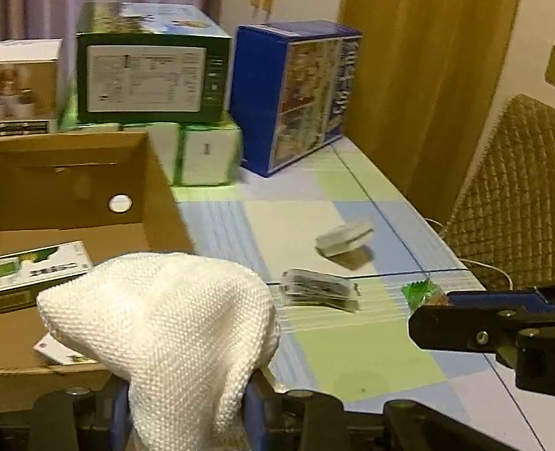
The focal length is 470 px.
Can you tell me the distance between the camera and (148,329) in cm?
11.9

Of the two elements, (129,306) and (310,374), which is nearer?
(129,306)

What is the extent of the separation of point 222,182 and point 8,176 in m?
0.319

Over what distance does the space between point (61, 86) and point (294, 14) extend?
0.641m

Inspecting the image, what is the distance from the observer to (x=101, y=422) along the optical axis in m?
0.094

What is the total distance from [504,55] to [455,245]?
51.4 centimetres

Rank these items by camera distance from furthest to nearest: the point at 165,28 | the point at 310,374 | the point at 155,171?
the point at 165,28 > the point at 155,171 > the point at 310,374

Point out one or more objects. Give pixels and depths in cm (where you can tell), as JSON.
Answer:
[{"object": "flat packet", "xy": [320, 290], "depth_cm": 52.6}, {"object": "green box", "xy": [150, 63], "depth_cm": 57.2}, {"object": "white woven cloth", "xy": [166, 337], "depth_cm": 11.9}, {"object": "blue box", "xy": [295, 95], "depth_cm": 72.0}, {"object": "green wrapper", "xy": [424, 293]}, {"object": "green-and-white carton", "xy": [34, 274], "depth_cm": 42.3}]

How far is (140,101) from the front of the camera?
59.8 cm

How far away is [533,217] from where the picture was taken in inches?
37.86

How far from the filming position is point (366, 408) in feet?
1.379

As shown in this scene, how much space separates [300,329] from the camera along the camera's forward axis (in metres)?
0.493

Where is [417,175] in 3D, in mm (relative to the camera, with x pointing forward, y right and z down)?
(1183, 365, -131)

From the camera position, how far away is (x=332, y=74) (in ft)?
2.619

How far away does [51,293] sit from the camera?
12.4cm

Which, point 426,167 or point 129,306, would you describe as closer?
point 129,306

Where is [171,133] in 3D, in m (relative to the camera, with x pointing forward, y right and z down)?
(0.632, -0.143, -0.128)

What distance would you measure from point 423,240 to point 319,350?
30.6 cm
